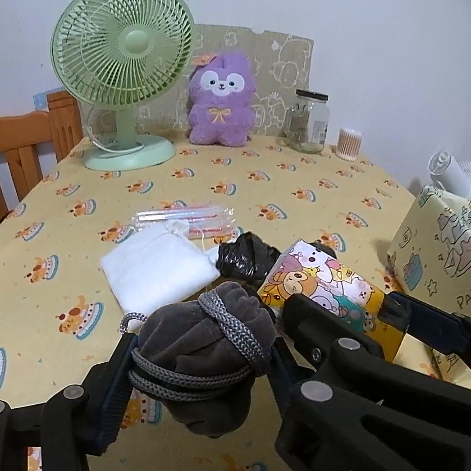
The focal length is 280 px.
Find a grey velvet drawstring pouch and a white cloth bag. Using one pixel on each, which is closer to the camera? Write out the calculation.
Grey velvet drawstring pouch: at (202, 358), depth ≈ 9.3 cm
White cloth bag: at (160, 268), depth ≈ 18.6 cm
Depths: 9.3 < 18.6
Answer: grey velvet drawstring pouch
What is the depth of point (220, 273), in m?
0.19
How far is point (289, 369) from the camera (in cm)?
8.4
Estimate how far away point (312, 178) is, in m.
0.43
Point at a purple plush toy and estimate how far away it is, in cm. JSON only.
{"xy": [221, 102], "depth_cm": 48.3}
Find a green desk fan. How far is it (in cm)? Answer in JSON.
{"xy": [121, 57], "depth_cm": 27.8}
